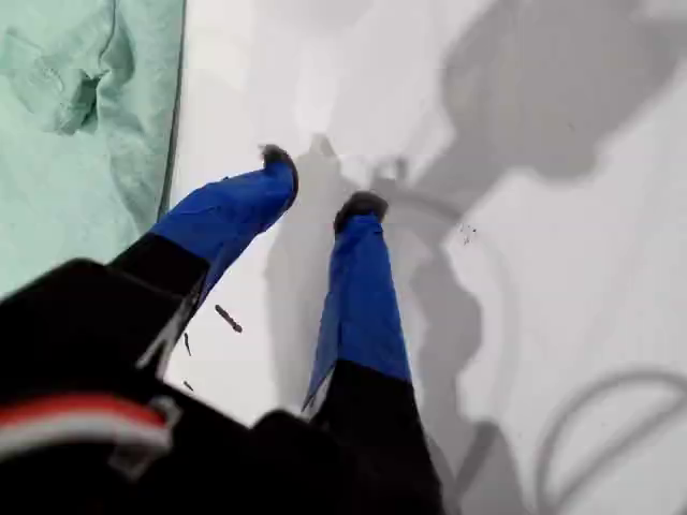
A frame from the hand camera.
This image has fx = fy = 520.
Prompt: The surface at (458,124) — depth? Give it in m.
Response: About 0.175 m.

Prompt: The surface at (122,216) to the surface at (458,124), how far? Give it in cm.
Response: It's about 15.6 cm.

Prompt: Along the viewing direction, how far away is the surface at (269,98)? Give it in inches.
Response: Approximately 8.1 in.

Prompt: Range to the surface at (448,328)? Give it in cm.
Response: I'd estimate 18.4 cm.

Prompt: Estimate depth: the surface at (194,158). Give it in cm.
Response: It's 22.5 cm away.

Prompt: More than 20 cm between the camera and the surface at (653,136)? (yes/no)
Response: no

